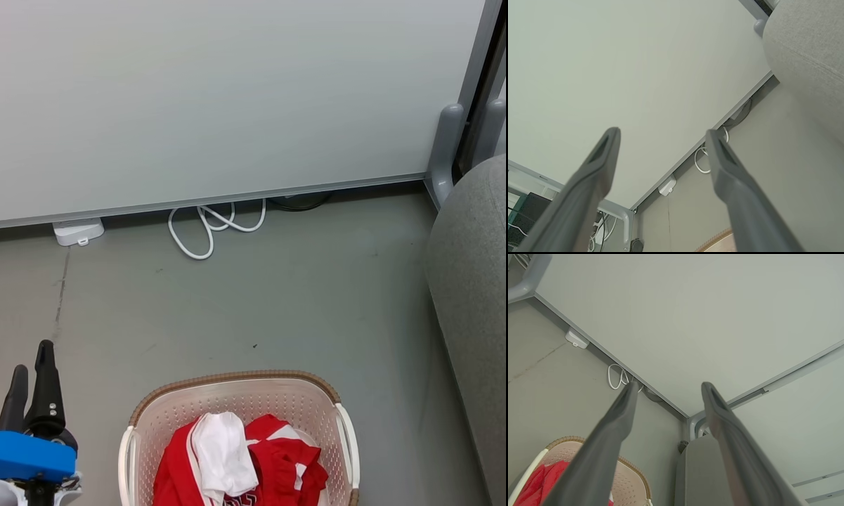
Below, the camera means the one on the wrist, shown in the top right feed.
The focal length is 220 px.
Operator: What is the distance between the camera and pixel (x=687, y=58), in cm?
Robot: 69.4 cm
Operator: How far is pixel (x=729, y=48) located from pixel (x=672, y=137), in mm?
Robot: 377 mm
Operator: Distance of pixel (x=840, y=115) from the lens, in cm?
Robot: 25.4 cm
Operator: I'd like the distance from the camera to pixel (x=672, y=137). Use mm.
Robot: 847 mm
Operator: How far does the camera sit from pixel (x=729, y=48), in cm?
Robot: 69.4 cm
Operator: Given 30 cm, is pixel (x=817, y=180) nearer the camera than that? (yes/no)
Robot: no
